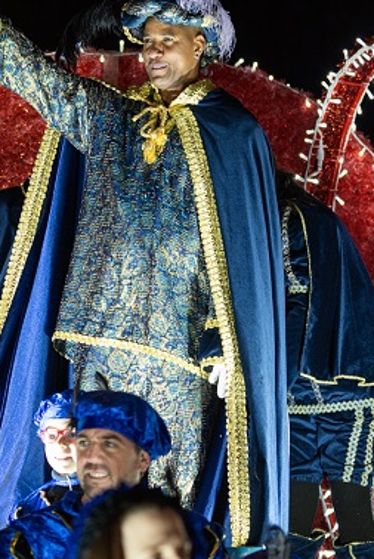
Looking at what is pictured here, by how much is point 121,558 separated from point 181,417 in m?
1.51

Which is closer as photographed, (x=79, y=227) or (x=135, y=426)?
(x=135, y=426)

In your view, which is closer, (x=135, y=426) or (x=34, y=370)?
(x=135, y=426)

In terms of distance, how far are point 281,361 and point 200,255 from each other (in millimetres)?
354

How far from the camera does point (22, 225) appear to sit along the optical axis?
521cm

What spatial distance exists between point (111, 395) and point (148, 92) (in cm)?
117

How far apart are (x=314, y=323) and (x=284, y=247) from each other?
23cm

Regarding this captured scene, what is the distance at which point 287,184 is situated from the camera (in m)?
5.57

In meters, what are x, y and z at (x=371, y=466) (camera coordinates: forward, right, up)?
(5.56, 0.54, -0.55)

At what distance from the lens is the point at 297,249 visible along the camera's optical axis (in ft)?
17.9

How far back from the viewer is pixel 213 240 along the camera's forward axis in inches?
197

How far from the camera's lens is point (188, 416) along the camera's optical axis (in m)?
4.96

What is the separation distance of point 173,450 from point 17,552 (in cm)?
81

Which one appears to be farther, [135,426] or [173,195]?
[173,195]

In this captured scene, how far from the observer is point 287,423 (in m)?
5.06

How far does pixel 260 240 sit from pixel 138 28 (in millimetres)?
697

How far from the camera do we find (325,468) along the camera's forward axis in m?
5.54

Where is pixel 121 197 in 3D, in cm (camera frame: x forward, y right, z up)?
(503, -17, 22)

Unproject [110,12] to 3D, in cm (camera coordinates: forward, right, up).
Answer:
(524, -21, 74)

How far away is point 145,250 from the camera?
4980 millimetres

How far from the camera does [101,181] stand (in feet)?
16.6
